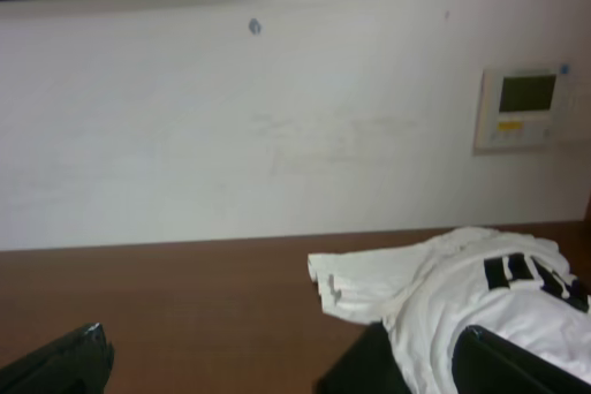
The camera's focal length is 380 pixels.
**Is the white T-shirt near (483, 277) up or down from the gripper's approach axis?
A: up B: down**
B

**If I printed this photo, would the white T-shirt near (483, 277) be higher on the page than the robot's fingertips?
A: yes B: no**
A

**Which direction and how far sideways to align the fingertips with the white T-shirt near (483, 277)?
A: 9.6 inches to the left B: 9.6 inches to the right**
B

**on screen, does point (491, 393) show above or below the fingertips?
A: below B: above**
A

